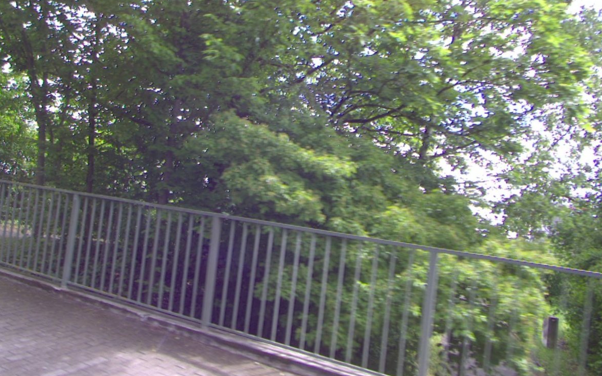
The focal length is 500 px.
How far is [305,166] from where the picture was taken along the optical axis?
5136mm

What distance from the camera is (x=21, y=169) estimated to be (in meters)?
14.0

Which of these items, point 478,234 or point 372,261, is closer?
point 372,261

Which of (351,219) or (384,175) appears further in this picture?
(384,175)

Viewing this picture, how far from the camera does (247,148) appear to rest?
5.03 m

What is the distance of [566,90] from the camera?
6.86m

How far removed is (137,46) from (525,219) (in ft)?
20.2

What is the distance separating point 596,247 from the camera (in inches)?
597

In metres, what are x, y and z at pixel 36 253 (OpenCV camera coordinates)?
(-3.90, 0.94, 7.05)

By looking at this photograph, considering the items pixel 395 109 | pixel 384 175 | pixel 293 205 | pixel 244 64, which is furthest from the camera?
pixel 395 109

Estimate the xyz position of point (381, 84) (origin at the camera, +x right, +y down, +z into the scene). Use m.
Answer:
(1.20, -1.52, 7.88)

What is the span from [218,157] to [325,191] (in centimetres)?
121

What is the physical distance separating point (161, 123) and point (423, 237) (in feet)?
10.9

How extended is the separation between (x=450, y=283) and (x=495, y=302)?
0.83 m

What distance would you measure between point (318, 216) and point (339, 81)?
4.10 metres

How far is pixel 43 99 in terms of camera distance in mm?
7152

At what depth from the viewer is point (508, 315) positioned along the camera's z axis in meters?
4.65

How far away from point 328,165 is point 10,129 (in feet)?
36.6

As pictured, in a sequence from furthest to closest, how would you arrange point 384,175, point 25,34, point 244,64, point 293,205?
point 25,34, point 384,175, point 244,64, point 293,205

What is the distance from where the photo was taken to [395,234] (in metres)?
5.22

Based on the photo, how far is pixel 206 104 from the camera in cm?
692

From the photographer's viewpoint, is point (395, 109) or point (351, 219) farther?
point (395, 109)

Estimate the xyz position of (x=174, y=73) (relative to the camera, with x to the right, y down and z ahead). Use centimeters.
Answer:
(-160, -141, 626)
